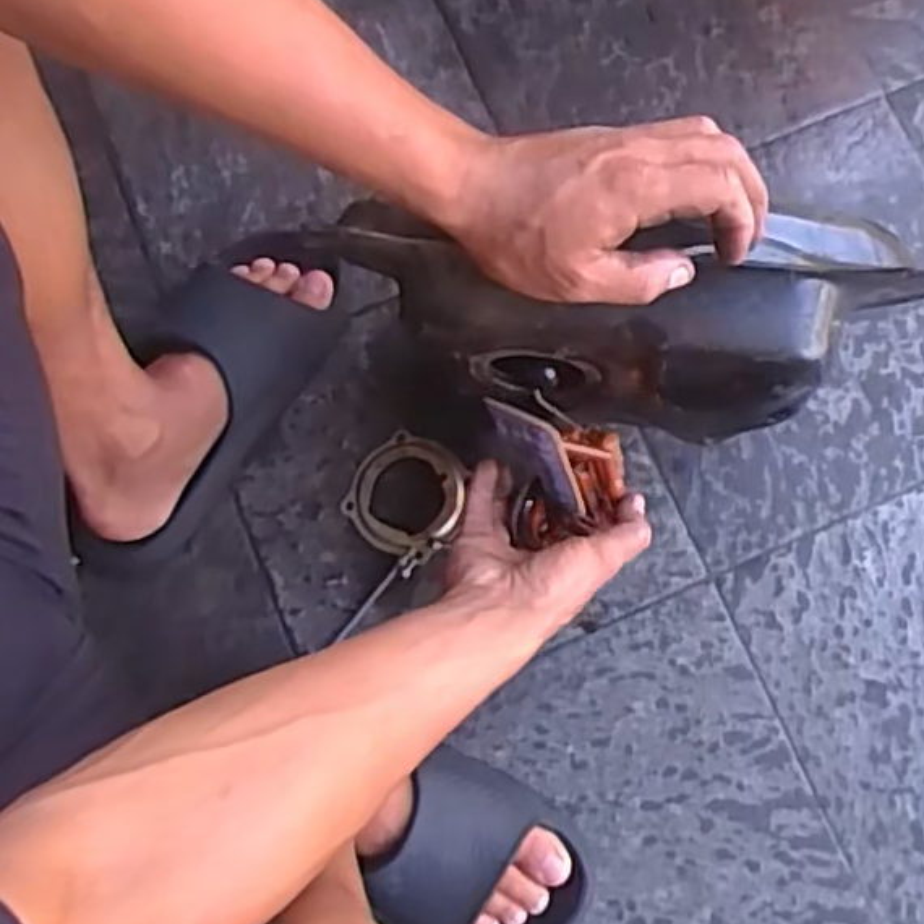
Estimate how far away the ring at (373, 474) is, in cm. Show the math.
Opposite edges: (432, 441), (381, 552)
Physical span ≈ 9.1 cm
Span in pixels = √((432 - 381)² + (552 - 441)²) = 122 px
Focal length ≈ 980 px
Depth = focal length · physical span / span in pixels = 980 · 9.1 / 122 = 73.1 cm
